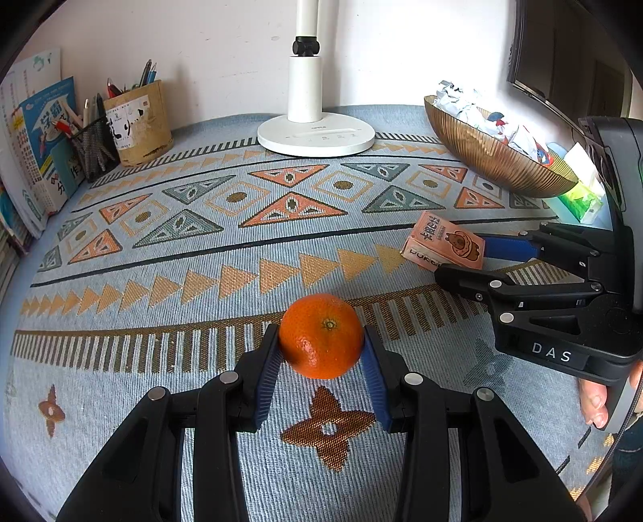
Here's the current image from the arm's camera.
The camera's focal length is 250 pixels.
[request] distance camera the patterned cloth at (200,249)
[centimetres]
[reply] I'd say 16.6 cm.
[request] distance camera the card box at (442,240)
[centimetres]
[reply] I'd say 15.1 cm.
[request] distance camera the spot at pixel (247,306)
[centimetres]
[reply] I'd say 13.8 cm.
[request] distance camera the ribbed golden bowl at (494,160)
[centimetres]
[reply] I'd say 20.1 cm.
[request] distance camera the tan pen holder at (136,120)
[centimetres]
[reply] I'd say 22.0 cm.
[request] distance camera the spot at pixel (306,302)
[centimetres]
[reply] I'd say 10.8 cm.
